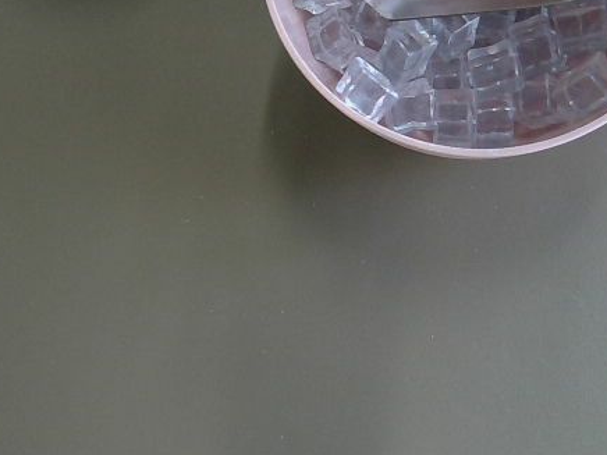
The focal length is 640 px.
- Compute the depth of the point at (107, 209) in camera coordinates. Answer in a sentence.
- The point at (107, 209) is at a depth of 39.3 cm.
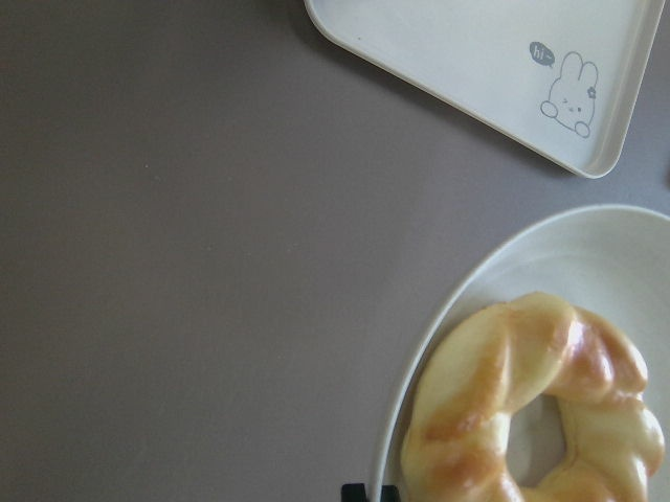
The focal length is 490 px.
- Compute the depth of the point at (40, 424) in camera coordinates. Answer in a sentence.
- The point at (40, 424) is at a depth of 27.6 cm.
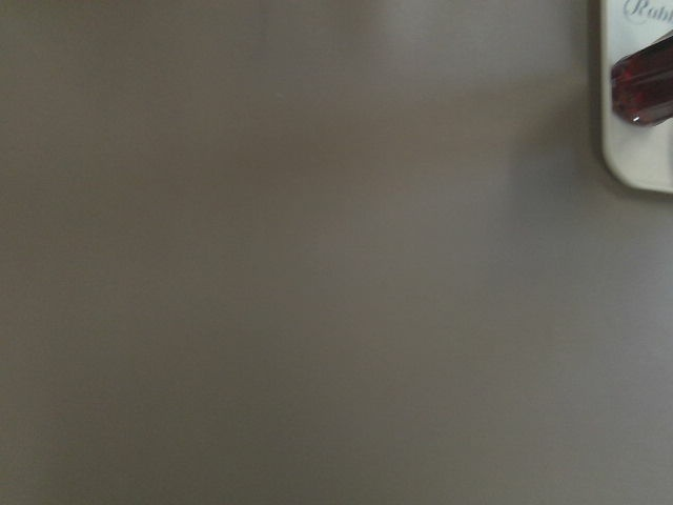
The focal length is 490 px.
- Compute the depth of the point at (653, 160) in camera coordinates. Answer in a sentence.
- The point at (653, 160) is at a depth of 43.3 cm.
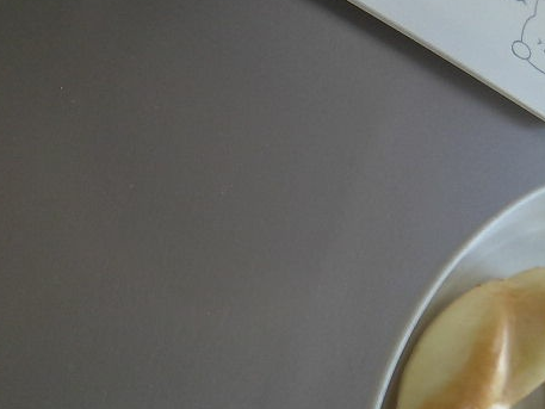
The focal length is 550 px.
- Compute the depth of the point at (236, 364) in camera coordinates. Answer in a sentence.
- The point at (236, 364) is at a depth of 34.0 cm.
